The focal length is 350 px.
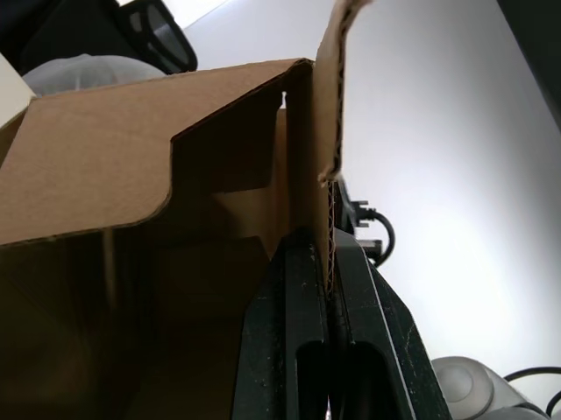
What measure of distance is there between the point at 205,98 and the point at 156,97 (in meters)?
0.01

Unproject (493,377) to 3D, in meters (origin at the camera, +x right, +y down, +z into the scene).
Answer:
(0.181, 0.144, 0.291)

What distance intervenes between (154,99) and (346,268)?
52 mm

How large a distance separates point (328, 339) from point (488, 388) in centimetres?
30.1

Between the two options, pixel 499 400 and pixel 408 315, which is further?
pixel 499 400

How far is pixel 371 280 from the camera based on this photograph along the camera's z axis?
0.225 ft

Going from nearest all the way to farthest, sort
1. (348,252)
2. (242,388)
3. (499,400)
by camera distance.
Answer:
(242,388), (348,252), (499,400)

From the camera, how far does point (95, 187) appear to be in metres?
0.06

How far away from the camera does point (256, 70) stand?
71mm

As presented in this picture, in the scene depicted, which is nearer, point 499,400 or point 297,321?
point 297,321

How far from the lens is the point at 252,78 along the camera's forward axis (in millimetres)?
70

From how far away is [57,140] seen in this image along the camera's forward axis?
0.07m

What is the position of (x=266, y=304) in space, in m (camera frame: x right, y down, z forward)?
(-0.003, 0.018, 0.066)

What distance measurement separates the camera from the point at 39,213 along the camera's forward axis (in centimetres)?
6.1

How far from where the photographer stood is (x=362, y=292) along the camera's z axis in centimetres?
6.6

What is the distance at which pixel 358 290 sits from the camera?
6.7 cm

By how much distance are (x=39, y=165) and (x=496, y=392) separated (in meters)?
0.34

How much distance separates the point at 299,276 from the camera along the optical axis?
69 millimetres

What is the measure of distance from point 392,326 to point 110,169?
5.9 cm

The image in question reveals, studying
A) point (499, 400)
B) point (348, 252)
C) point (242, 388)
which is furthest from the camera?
point (499, 400)

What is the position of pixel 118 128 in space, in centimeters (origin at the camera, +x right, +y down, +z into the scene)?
(-3.2, -1.6, 6.7)

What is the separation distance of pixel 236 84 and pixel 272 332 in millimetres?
48
